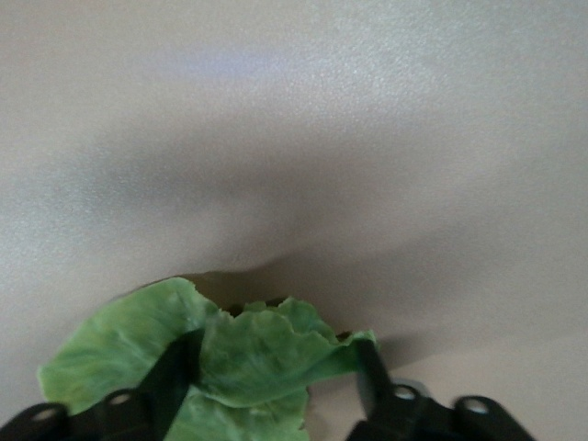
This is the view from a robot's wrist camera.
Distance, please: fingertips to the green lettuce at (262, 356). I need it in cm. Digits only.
3.5
